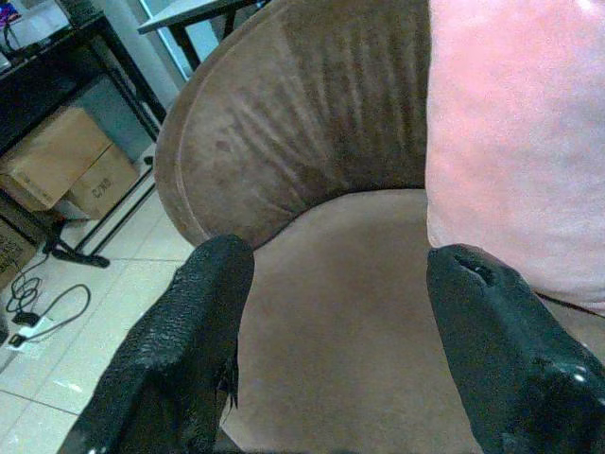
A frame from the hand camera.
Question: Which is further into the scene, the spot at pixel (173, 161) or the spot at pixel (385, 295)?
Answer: spot at pixel (173, 161)

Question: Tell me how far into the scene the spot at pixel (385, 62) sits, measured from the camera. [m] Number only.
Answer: 0.595

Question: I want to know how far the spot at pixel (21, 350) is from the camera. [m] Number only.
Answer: 1.361

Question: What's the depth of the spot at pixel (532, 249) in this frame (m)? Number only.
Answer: 0.399

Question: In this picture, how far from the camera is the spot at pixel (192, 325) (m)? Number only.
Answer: 0.064

